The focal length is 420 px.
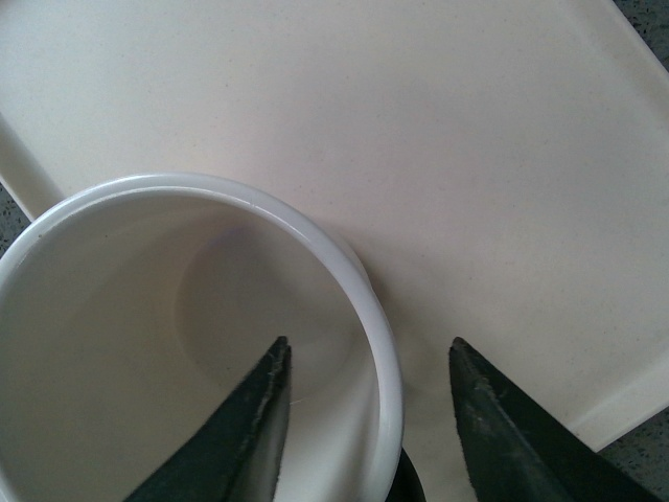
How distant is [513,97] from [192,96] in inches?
4.96

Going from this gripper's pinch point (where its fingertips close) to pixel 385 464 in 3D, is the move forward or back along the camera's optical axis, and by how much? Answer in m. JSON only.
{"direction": "back", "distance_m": 0.020}

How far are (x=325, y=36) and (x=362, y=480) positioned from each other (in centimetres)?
15.3

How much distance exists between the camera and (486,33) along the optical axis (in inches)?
6.20

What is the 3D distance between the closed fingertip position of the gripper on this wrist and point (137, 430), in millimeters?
74

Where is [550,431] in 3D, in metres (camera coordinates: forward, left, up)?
(0.069, -0.036, -0.029)

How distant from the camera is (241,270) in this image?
0.17 metres

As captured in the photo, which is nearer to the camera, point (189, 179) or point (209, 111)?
point (189, 179)

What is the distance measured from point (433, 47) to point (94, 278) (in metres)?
0.14

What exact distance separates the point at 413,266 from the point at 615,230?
78mm

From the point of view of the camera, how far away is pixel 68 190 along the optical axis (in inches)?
6.81

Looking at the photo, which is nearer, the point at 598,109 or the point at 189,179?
the point at 189,179

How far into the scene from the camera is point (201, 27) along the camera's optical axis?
0.542 feet

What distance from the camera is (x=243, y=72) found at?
0.17 metres

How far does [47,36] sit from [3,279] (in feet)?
0.45

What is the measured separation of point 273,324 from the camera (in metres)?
0.17

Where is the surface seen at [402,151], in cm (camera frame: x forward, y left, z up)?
(16.2, -2.7, 4.1)

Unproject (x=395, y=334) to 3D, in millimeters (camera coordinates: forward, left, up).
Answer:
(167, -24, -31)

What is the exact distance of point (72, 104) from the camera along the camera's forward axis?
6.73 inches

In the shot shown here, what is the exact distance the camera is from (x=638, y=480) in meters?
0.17

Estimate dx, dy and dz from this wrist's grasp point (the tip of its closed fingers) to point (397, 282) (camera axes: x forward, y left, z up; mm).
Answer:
(65, -17, 12)

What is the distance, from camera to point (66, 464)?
0.10 meters

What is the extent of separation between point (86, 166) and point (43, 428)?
0.11m

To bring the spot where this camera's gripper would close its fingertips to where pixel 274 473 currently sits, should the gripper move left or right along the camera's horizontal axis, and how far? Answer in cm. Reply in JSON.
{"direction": "left", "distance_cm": 2.0}

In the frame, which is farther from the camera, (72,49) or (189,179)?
(72,49)
